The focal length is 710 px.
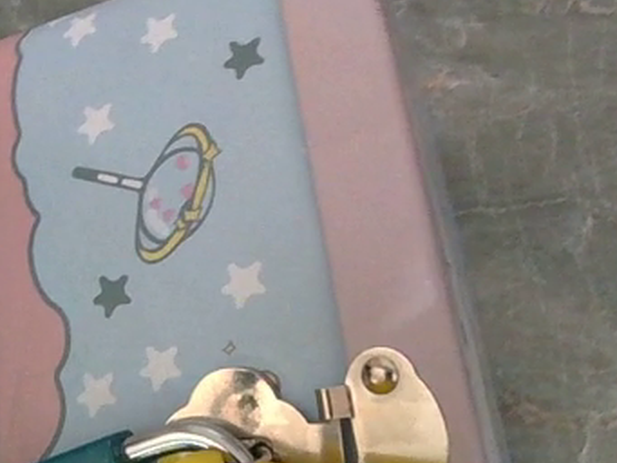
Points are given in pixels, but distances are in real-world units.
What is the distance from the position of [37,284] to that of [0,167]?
25 mm

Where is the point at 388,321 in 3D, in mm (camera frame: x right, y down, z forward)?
(11, 13, 104)

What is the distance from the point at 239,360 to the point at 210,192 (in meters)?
0.028

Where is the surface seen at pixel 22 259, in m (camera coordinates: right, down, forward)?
(-0.051, 0.005, 0.122)

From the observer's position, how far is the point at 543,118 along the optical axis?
0.230 meters

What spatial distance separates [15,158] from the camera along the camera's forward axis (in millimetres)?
127

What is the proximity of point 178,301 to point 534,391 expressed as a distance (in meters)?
0.136

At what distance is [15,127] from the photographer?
12.9cm

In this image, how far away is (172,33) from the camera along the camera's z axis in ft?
0.412

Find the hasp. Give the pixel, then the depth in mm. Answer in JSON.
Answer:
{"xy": [380, 434], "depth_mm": 100}

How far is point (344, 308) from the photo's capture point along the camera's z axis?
0.107m

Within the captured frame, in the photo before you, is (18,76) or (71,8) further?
(71,8)

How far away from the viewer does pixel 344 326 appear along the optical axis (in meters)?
0.106

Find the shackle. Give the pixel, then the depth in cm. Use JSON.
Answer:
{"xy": [180, 442], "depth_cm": 9.9}

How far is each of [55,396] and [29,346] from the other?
0.010m

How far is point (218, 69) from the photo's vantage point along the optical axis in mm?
122

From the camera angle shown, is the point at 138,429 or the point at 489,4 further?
the point at 489,4

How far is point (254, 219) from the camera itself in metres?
0.114

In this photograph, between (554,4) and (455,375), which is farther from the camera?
(554,4)
